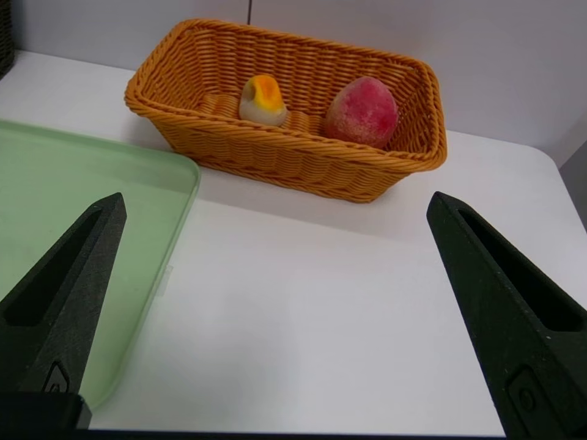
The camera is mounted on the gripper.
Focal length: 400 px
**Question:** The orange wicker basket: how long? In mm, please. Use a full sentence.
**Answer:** A ruler laid along the orange wicker basket would read about 291 millimeters.

